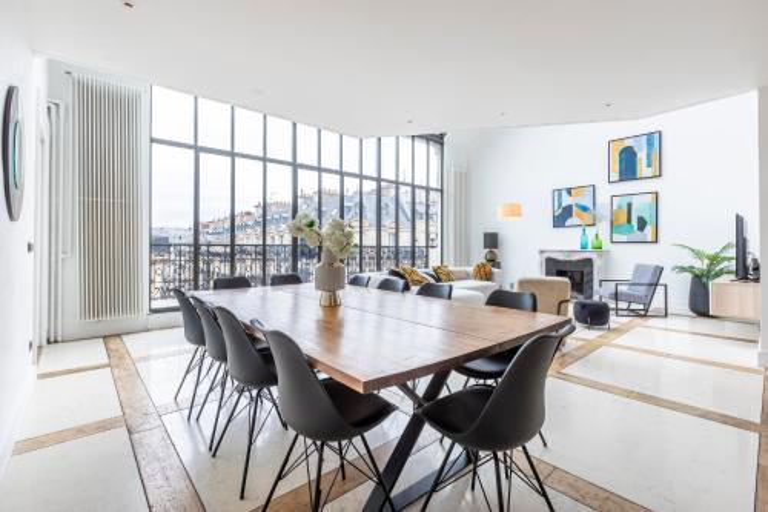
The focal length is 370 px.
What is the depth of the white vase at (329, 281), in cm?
247.5
